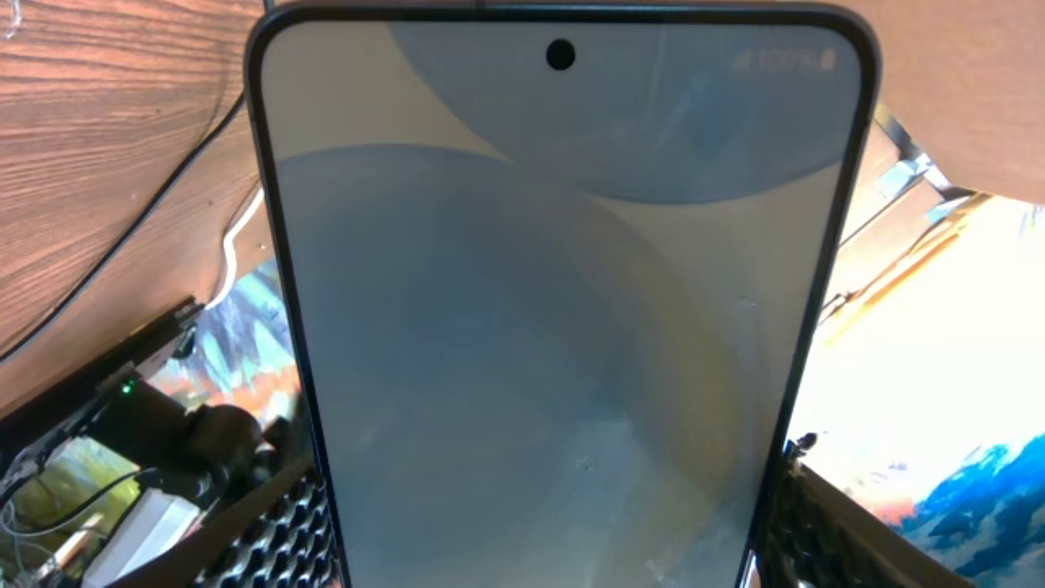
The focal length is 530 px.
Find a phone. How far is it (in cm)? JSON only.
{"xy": [564, 312], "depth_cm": 7.6}
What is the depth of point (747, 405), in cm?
8.0
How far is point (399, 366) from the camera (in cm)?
8.0
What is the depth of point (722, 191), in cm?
6.8
